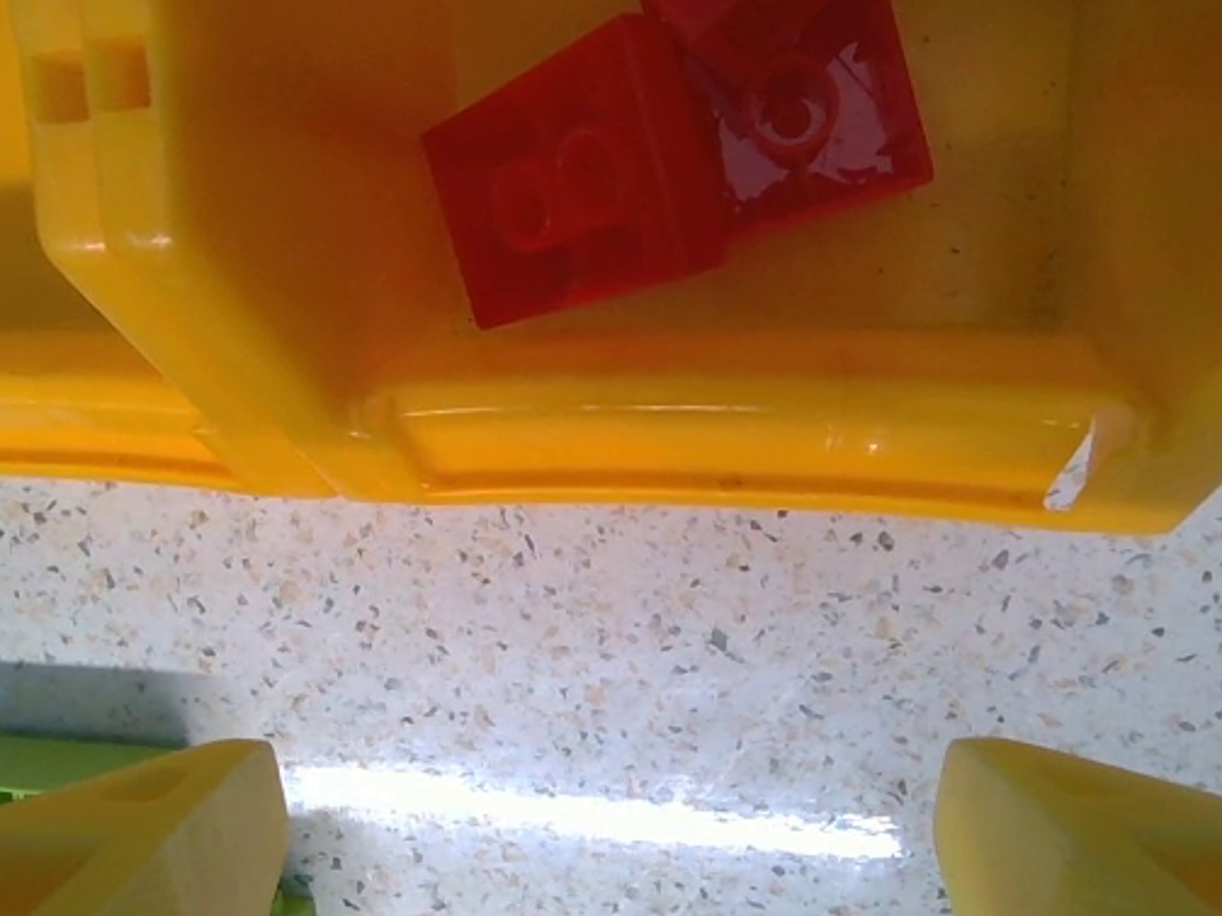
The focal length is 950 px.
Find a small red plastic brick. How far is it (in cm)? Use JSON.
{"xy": [581, 190], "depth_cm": 12.8}
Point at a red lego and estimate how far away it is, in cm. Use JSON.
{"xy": [824, 137], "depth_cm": 12.9}
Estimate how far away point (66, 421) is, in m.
0.15
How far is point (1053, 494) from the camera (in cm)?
12.3
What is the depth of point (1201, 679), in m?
0.16
